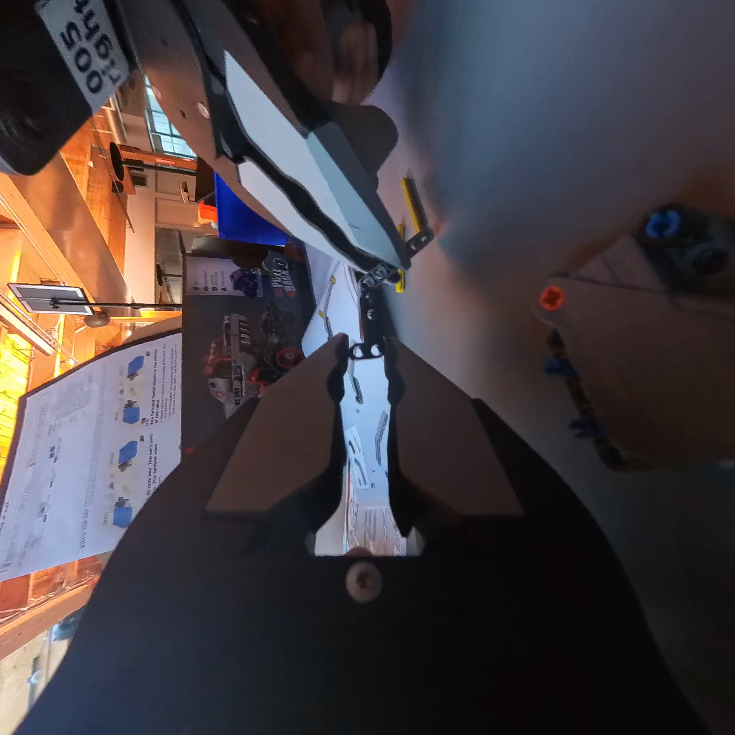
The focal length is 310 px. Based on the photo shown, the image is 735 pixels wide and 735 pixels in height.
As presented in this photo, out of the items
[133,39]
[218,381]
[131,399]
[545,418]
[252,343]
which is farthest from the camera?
[131,399]

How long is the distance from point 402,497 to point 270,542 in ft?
0.099

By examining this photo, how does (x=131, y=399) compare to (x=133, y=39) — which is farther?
(x=131, y=399)

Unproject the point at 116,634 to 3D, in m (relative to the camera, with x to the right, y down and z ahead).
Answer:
(-0.038, 0.041, 0.047)

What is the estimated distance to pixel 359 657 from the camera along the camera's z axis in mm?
42

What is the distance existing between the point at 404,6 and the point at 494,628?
26.7 cm

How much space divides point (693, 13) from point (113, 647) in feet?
0.549

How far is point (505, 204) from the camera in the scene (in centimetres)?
11.9

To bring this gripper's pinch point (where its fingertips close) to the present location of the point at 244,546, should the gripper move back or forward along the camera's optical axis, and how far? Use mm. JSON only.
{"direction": "back", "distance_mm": 94}

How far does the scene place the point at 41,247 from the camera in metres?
3.873

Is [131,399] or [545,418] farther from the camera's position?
[131,399]

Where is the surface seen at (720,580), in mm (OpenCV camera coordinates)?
(82, 50, 72)

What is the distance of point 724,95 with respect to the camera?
0.067m

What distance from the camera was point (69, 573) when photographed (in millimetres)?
4214

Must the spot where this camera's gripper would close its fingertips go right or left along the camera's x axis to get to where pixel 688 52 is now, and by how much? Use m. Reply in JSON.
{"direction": "right", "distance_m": 0.074}

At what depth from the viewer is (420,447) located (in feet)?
0.258

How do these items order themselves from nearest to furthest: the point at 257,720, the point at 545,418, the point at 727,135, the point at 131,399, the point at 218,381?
the point at 257,720, the point at 727,135, the point at 545,418, the point at 218,381, the point at 131,399

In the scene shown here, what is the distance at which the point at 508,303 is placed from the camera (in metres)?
0.120

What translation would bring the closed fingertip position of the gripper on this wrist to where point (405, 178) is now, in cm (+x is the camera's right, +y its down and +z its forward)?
(2.2, -9.4, 2.6)

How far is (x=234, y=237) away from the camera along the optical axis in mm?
462

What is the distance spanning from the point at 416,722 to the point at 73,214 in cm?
617.6

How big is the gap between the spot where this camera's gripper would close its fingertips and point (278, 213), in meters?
0.083

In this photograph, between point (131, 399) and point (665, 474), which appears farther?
point (131, 399)

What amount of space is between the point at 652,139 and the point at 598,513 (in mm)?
104

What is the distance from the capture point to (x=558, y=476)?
0.233ft

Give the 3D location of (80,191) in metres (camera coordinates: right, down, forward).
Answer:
(-4.034, -2.468, 4.336)

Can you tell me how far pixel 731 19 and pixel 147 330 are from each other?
611 mm
